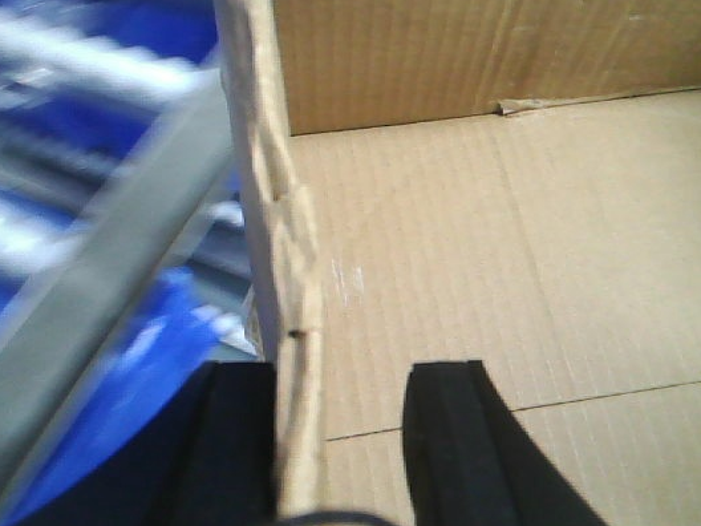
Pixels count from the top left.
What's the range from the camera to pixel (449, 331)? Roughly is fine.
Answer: 30 cm
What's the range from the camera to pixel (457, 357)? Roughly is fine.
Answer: 29 cm
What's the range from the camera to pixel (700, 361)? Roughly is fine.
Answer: 30 cm
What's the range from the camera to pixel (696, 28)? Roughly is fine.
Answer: 31 cm
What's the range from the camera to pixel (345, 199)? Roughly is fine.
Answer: 32 cm
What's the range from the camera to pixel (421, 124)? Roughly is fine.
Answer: 35 cm
